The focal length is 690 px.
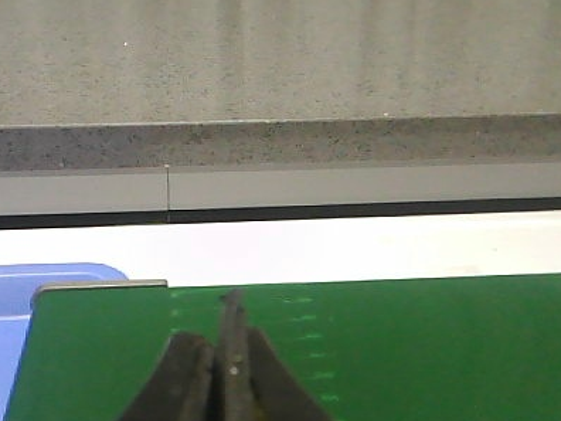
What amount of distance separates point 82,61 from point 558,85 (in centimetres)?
42.7

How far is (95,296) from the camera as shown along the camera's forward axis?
0.40 m

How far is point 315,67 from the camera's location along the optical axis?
65.7 cm

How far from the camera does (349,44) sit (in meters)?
0.72

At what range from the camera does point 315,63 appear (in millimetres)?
668

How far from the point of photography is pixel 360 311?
1.305 ft

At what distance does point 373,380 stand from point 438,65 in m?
0.40

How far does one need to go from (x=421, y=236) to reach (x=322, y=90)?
150mm

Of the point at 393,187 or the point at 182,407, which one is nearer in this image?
the point at 182,407

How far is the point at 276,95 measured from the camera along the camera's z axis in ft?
1.95

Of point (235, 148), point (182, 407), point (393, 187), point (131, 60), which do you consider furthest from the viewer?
point (131, 60)

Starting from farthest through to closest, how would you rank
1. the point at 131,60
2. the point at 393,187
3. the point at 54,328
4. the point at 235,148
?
the point at 131,60, the point at 393,187, the point at 235,148, the point at 54,328

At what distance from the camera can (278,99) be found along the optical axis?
1.925 feet

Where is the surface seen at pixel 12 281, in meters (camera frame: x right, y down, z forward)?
(-0.185, 0.049, 0.465)

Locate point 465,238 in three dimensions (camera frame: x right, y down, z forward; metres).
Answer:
(0.151, 0.023, 0.590)

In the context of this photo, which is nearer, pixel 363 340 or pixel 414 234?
pixel 363 340

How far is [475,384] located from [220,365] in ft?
0.91

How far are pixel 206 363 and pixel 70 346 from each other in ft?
0.91

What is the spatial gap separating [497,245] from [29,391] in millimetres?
393

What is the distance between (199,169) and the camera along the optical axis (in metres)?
0.57

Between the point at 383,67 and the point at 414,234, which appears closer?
the point at 414,234

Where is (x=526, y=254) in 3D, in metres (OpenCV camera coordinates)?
(0.193, 0.035, 0.574)

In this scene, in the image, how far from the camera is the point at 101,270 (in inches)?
18.88
